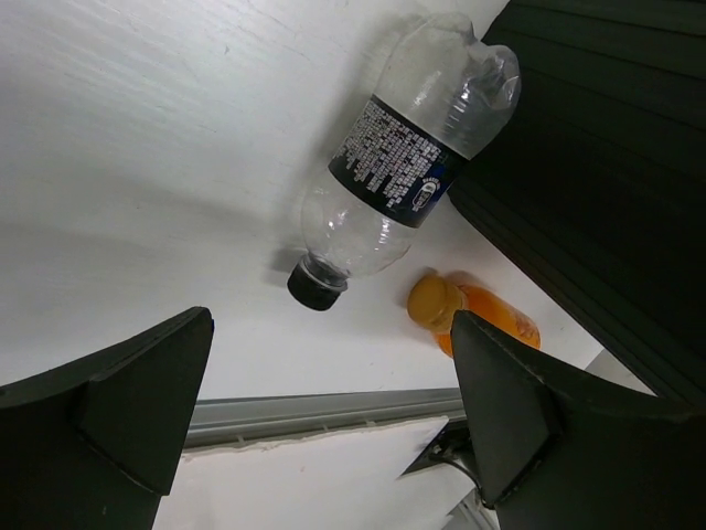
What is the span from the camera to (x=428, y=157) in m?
0.189

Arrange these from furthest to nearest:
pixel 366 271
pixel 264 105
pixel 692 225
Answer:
pixel 366 271 → pixel 264 105 → pixel 692 225

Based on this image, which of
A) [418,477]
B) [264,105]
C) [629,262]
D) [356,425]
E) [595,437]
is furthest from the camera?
[418,477]

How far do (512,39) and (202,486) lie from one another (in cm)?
38.5

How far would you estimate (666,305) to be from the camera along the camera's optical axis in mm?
163

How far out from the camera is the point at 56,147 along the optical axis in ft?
0.540

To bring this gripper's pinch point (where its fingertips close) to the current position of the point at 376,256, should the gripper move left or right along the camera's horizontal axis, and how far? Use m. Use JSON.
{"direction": "right", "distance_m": 0.021}

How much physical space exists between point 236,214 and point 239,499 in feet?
1.002

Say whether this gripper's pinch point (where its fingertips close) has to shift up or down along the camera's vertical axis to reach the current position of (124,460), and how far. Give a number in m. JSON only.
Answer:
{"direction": "down", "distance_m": 0.025}

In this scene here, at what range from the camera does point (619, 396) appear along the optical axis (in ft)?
0.240

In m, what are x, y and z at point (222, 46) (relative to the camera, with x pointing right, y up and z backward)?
(-0.049, 0.089, -0.172)

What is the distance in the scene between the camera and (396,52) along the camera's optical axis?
187 mm

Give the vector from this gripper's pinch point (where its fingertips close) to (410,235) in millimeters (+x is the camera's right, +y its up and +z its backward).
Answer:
(38, 33, -67)

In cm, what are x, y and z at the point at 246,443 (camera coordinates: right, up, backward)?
(-8.2, -14.5, -36.1)

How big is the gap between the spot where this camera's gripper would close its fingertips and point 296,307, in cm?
14.1

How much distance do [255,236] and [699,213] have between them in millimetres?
194

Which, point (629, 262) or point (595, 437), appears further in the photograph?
point (629, 262)

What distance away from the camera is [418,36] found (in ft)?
0.588

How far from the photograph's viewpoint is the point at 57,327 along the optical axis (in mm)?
211

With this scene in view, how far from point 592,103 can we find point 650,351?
10.6 cm

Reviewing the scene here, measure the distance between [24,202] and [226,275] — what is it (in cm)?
9.9

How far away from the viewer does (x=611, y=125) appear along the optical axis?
0.572 feet

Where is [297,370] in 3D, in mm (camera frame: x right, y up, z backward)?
(-36, -78, -332)

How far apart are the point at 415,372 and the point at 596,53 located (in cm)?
32.1

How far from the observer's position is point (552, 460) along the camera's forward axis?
0.075 m

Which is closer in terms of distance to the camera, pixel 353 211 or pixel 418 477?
pixel 353 211

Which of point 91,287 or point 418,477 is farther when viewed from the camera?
point 418,477
